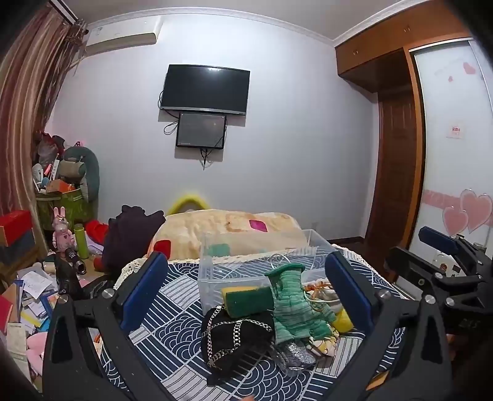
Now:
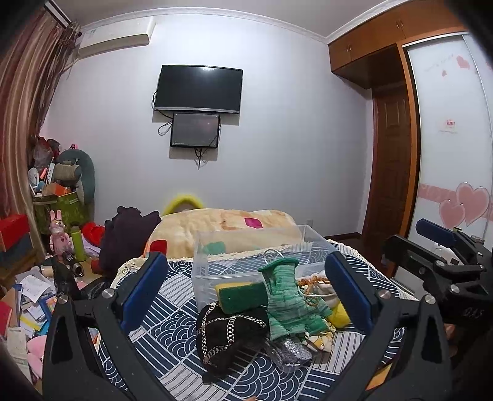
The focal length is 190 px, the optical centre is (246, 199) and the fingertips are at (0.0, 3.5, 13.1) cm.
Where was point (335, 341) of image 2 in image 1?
[338, 346]
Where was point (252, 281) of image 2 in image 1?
[258, 285]
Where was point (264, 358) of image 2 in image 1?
[268, 361]
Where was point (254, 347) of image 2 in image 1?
[259, 350]
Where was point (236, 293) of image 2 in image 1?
[242, 297]
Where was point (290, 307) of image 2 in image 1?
[295, 312]
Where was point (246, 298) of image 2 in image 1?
[252, 302]
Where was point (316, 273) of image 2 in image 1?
[321, 279]
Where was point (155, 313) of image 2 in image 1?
[159, 315]
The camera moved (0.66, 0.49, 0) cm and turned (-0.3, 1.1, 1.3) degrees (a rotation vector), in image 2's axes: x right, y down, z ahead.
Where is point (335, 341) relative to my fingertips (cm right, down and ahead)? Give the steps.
Same point in image 1: (338, 346)
Lens distortion: too large to triangulate
Estimated depth ~ 18.6 cm
Right of the camera ~ 12.3 cm
Down from the camera ~ 19.7 cm
Offset = (right, down, depth) - fingertips = (12.3, 19.7, 18.6) - (0.0, 3.5, 13.1) = (12.3, 16.2, 5.5) cm
Would closing now pinch that exact spot? no
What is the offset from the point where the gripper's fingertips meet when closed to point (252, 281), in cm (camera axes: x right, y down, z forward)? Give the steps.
Same point in image 1: (258, 285)
Lens distortion: small
Corrected for the turn = (258, 285) rotated by (0.3, -1.1, -1.3) degrees = (256, 283)
Shift in x = 256 - 252 = 4 px, too small to triangulate
Estimated depth ~ 24.8 cm
Right of the camera ~ 0.7 cm
Down from the camera ~ 11.4 cm
Offset = (right, down, depth) - fingertips = (0.7, 11.4, 24.8) - (0.0, 3.5, 13.1) = (0.7, 7.9, 11.7) cm
Would closing now pinch that exact spot? no
